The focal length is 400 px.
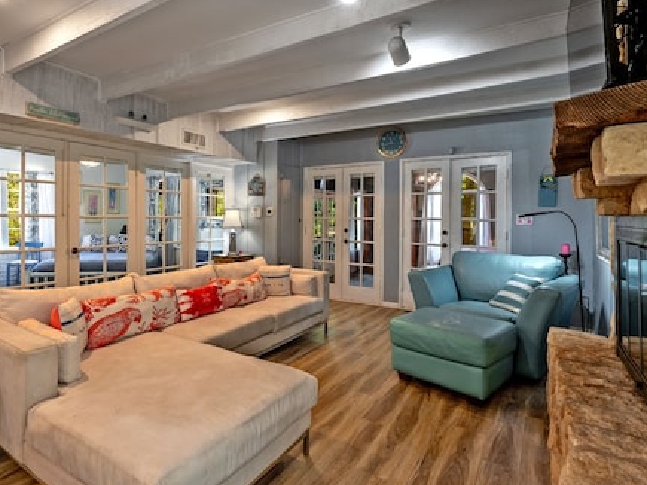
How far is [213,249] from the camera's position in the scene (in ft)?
18.9

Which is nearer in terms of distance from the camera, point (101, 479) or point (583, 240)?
point (101, 479)

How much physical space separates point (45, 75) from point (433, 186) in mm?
4369

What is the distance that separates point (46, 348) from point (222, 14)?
2.12m

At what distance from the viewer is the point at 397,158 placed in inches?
212

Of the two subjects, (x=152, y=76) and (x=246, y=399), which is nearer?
(x=246, y=399)

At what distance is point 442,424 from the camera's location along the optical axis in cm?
253

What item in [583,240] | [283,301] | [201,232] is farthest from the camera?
[201,232]

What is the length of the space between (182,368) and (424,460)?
1.33 meters

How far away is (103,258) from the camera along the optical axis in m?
3.92

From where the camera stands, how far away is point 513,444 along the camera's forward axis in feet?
7.78

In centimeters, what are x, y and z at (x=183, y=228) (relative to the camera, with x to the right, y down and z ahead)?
(-181, -19, 486)

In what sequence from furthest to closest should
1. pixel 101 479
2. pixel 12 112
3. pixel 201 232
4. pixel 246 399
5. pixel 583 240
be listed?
1. pixel 201 232
2. pixel 583 240
3. pixel 12 112
4. pixel 246 399
5. pixel 101 479

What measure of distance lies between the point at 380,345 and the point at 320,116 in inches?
107

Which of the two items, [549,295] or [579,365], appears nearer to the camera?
[579,365]

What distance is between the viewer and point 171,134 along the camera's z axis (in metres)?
4.21

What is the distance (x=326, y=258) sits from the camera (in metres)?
6.02

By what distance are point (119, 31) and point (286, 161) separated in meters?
3.36

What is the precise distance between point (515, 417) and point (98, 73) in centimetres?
414

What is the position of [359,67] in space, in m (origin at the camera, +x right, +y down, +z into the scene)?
(0.27, -1.41, 3.17)

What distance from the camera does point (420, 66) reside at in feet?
9.53

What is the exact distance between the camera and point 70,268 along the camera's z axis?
3.56 metres

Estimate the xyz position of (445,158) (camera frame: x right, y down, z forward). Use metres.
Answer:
(1.47, -1.06, 5.09)
